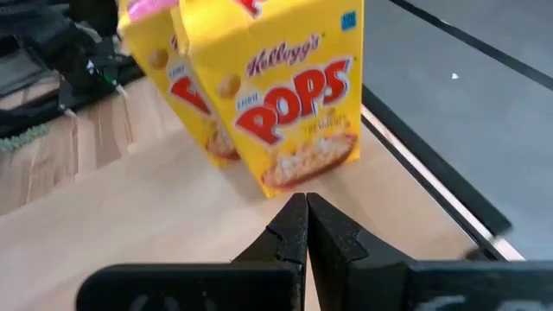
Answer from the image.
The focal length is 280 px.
With respect to the gripper tips, the lateral displacement of the yellow cereal box seen at [147, 30] is 7.3 cm to the left.
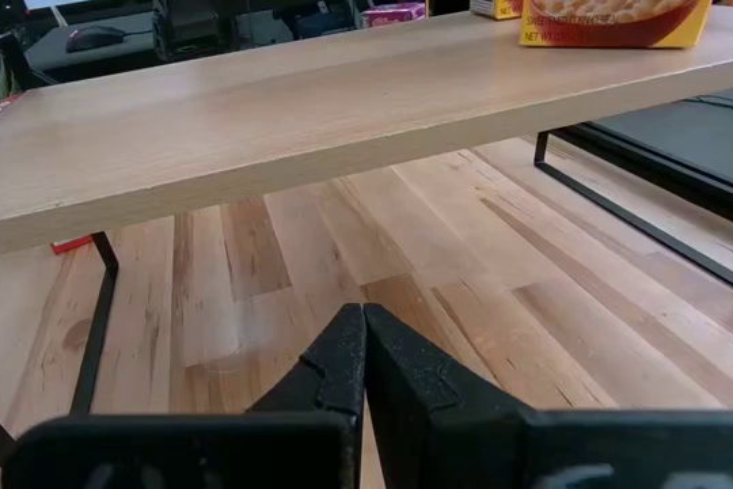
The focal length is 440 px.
With respect to the gripper tips, the lateral displacement of the yellow cereal box seen at [562, 22] is 11.0 cm to the right.
